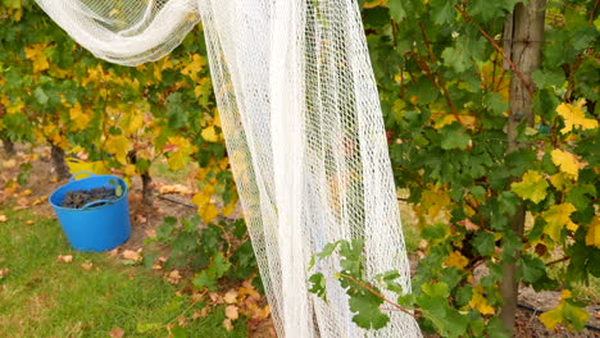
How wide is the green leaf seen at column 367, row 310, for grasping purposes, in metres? 0.10 m
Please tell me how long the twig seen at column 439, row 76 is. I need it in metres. 0.33 m
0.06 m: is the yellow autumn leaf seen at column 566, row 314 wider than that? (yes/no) yes
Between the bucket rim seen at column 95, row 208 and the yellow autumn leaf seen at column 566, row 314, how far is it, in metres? 2.37 m
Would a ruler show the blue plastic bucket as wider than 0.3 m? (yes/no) yes
